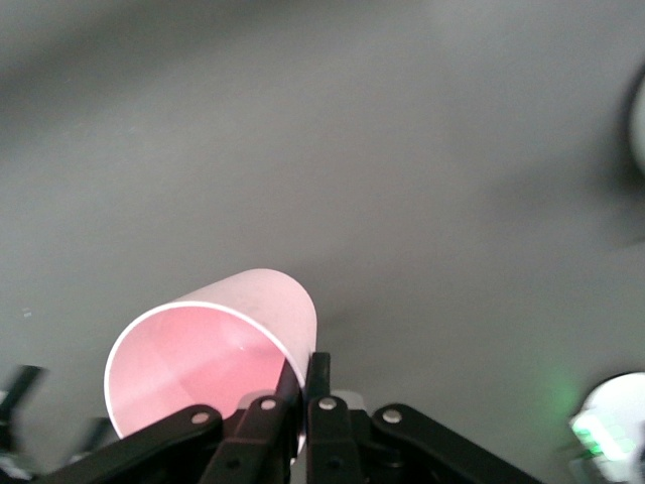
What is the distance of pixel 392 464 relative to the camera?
0.106m

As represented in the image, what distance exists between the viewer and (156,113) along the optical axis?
1.842 ft

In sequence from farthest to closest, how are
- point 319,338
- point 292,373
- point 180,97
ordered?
point 319,338
point 180,97
point 292,373

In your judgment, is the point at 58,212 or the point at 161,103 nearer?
the point at 161,103

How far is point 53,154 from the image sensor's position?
1.935 ft

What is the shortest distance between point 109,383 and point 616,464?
0.769m

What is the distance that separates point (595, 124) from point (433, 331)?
37.9cm

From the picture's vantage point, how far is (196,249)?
623mm

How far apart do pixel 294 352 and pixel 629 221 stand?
2.079 feet

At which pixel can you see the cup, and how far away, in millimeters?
[218,343], 197 millimeters

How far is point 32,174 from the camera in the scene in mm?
602

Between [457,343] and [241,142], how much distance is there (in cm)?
47.0

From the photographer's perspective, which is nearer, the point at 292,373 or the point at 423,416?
the point at 423,416

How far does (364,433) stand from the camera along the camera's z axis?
0.112 meters

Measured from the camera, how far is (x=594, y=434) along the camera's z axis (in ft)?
2.124

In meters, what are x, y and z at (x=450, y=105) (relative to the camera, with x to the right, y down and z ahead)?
(0.173, -0.190, 0.534)

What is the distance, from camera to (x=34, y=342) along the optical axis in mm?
701

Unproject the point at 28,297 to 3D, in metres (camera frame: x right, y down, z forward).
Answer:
(-0.517, 0.095, 0.673)
